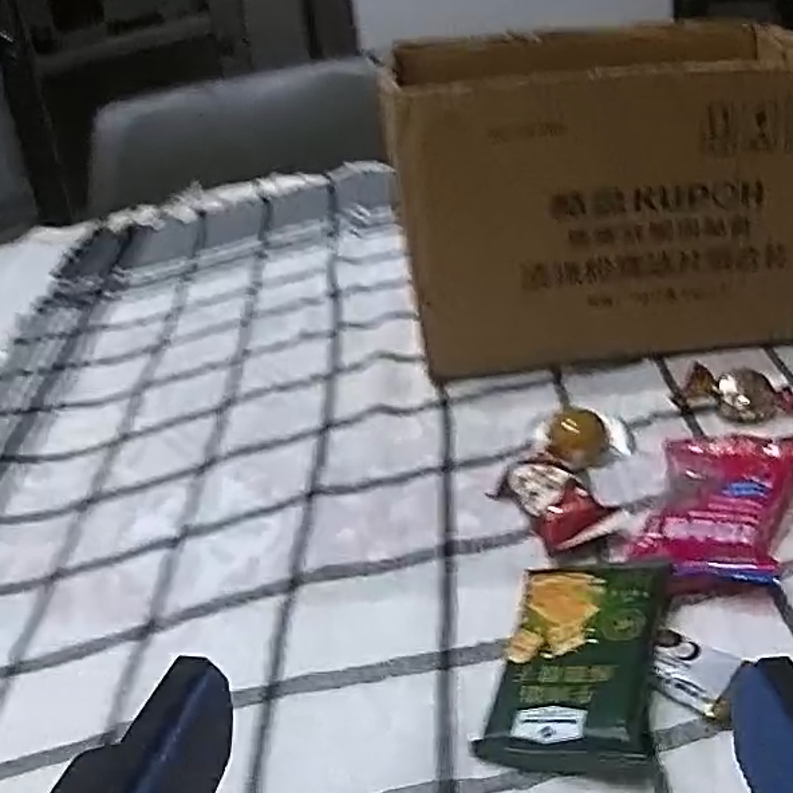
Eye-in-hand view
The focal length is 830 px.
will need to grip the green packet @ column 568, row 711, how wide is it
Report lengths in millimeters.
I'd put it at 45 millimeters.
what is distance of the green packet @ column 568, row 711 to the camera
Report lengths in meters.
Somewhere near 0.229 meters.
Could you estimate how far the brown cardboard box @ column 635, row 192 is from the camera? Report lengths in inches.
14.1 inches from the camera.
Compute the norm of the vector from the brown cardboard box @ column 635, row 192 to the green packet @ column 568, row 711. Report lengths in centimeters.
Just about 23.8 centimeters.
